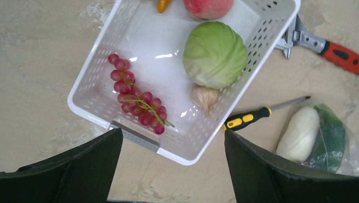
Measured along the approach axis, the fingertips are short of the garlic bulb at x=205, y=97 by 12.7 cm.
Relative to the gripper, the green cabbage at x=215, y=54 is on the right.
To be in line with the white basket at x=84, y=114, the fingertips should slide 12.6 cm to the left.
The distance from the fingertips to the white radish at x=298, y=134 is 31.9 cm.
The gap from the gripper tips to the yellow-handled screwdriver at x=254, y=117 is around 25.2 cm.
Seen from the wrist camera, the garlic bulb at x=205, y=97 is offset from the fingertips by 4.6 cm to the right.
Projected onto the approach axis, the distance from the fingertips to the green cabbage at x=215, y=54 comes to 13.1 cm.
